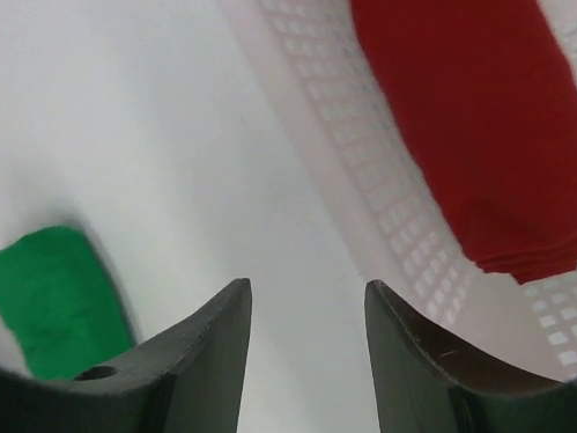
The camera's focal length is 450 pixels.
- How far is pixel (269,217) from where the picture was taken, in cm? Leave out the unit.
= 30.2
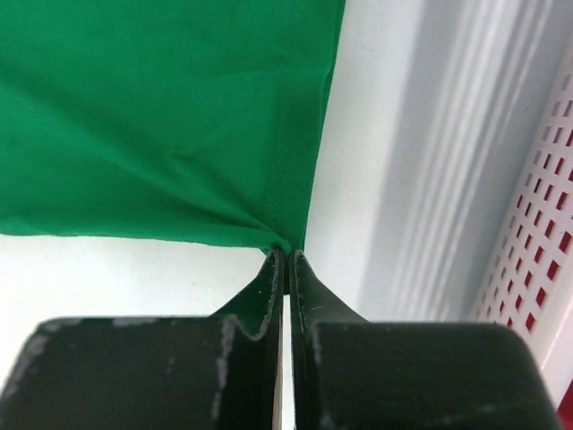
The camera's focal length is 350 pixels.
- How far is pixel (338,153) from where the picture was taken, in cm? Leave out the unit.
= 18.3
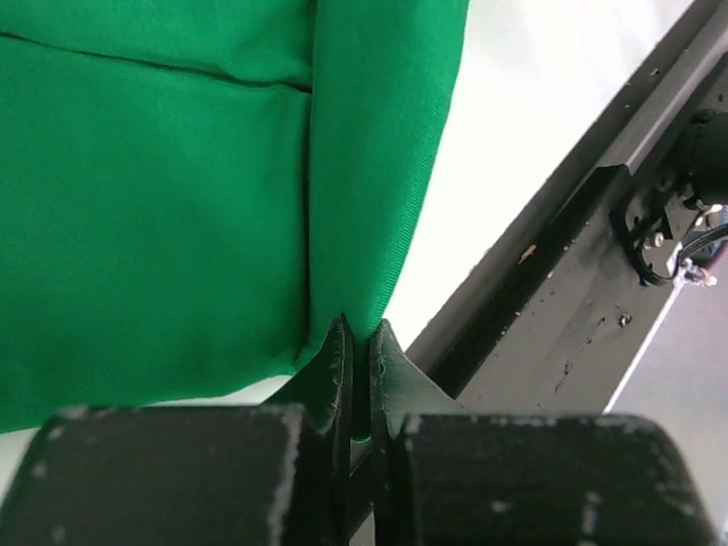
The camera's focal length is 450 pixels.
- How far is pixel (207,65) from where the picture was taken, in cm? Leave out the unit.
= 14.2
